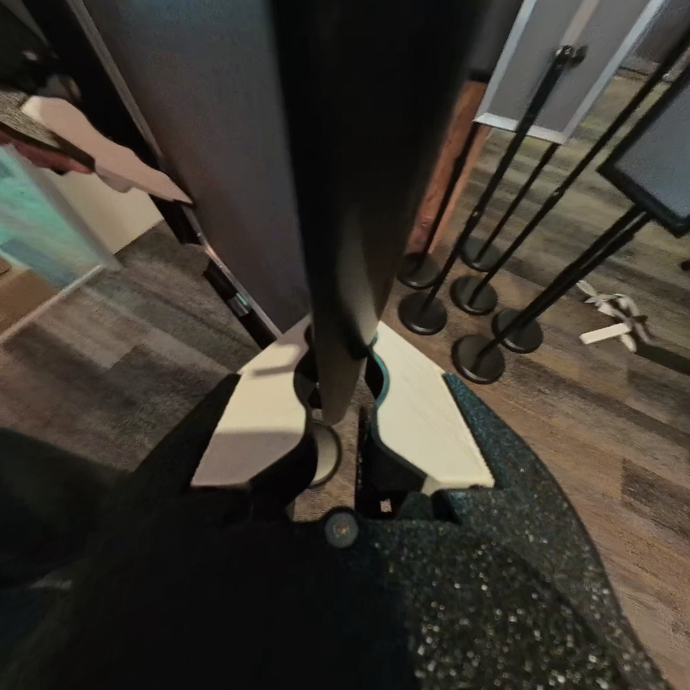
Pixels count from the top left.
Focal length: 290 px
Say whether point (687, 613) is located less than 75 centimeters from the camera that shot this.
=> No
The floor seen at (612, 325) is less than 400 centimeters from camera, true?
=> Yes
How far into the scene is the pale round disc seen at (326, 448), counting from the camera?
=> 108.2 centimeters
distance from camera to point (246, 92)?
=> 8.5 centimeters
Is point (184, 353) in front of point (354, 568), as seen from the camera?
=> No
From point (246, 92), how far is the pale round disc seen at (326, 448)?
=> 109.9 centimeters
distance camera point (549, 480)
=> 6.4 centimeters
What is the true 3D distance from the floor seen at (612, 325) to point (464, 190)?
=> 121.2 centimeters
